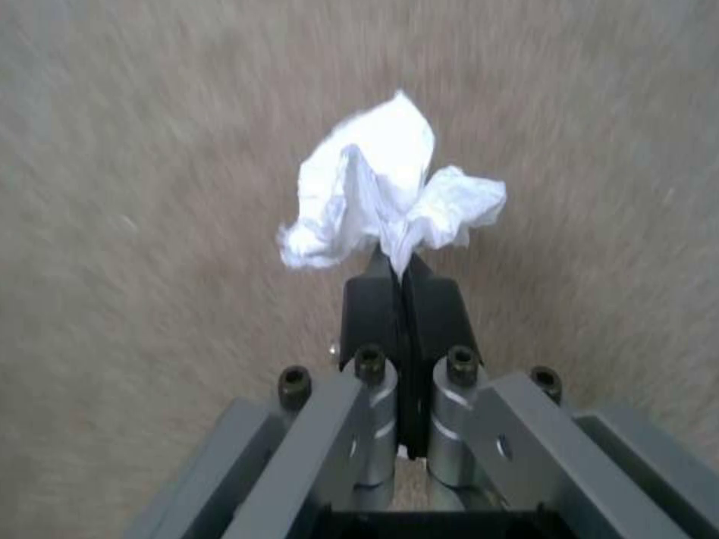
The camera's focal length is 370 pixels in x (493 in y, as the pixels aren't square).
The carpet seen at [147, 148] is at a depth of 205 millimetres.
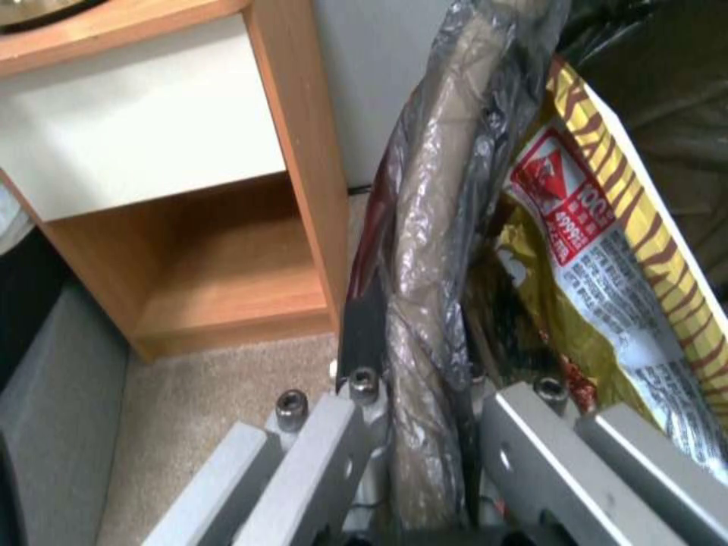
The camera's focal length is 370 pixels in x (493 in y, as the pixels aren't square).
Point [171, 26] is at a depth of 333 millimetres.
